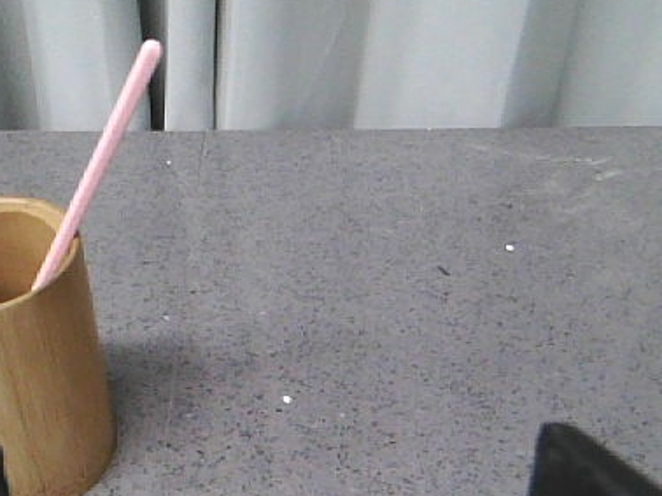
**Question:** Camera distance of pixel (x=403, y=39)?
(A) 1464 millimeters
(B) 1019 millimeters
(C) 709 millimeters
**Answer:** C

**Question:** Camera distance of pixel (x=147, y=242)?
(A) 2377 millimeters
(B) 286 millimeters
(C) 1174 millimeters
(D) 580 millimeters
**Answer:** D

**Question:** Camera distance of pixel (x=102, y=414)?
(A) 408 millimeters
(B) 772 millimeters
**Answer:** A

**Question:** Camera distance of pixel (x=601, y=135)?
(A) 1507 millimeters
(B) 723 millimeters
(C) 346 millimeters
**Answer:** B

**Question:** Camera distance of pixel (x=578, y=53)?
(A) 203 millimeters
(B) 385 millimeters
(C) 731 millimeters
(D) 1386 millimeters
**Answer:** C

**Question:** Camera distance of pixel (x=612, y=30)?
(A) 418 millimeters
(B) 718 millimeters
(C) 1233 millimeters
(D) 2118 millimeters
**Answer:** B

